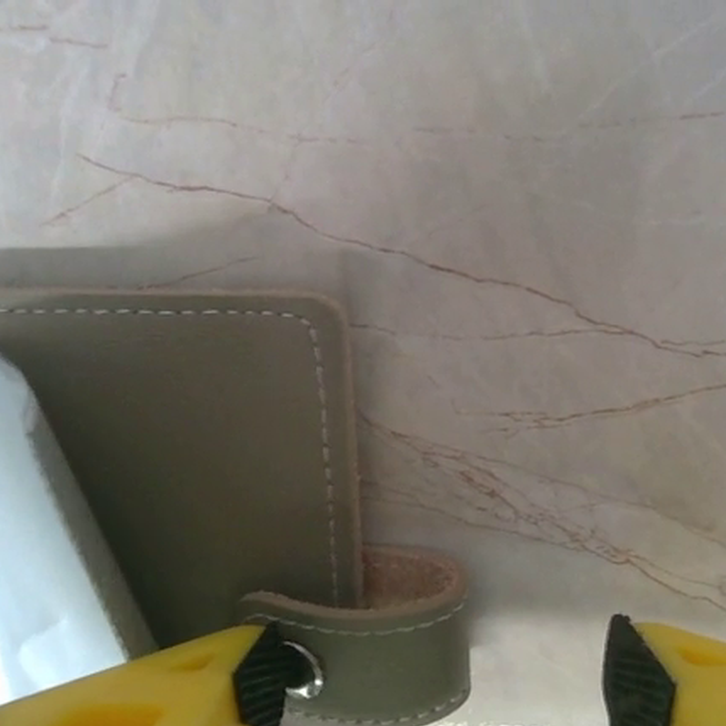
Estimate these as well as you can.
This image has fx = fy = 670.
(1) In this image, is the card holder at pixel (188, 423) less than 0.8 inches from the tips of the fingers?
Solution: no
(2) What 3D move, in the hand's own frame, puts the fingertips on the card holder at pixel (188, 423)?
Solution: 1.4 inches left / 1.1 inches up / 0.6 inches forward
